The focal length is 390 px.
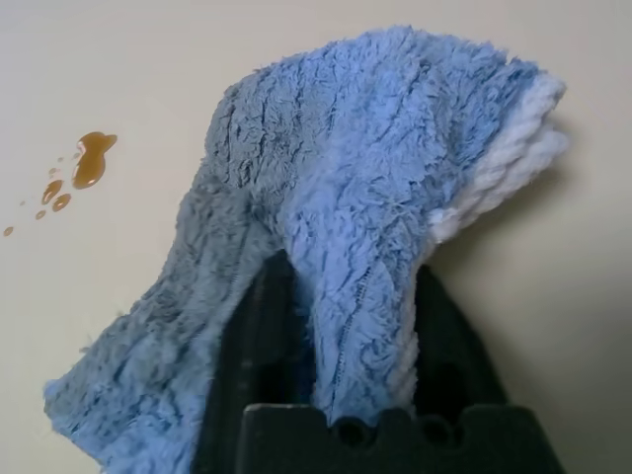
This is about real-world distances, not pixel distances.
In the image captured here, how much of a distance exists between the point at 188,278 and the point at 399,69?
0.283 ft

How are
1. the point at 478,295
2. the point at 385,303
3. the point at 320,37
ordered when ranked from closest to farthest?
1. the point at 385,303
2. the point at 478,295
3. the point at 320,37

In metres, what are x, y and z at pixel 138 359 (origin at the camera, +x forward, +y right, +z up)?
(0.110, -0.049, -0.035)

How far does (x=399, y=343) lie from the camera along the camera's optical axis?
84 millimetres

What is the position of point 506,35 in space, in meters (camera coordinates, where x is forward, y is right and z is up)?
(0.151, 0.076, 0.079)

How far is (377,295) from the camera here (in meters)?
0.086

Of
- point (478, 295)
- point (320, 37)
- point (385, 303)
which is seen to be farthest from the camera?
point (320, 37)

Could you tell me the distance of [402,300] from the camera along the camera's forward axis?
0.286ft

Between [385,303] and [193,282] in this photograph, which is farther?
[193,282]

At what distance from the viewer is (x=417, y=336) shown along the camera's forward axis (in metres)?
0.087

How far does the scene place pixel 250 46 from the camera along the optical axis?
0.200 meters

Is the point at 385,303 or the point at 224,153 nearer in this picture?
the point at 385,303

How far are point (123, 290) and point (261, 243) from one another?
7.9 cm

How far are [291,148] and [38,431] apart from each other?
0.487 feet

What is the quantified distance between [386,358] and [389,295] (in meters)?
0.013

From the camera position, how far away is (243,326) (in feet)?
0.292

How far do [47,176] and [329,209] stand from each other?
7.63 inches

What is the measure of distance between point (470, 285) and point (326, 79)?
0.251 feet

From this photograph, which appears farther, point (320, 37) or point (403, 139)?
point (320, 37)

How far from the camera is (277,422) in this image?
0.062 metres

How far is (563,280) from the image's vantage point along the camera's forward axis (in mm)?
111

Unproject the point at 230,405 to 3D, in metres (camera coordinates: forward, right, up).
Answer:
(0.071, -0.015, -0.031)

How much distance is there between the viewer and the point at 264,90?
0.125 meters
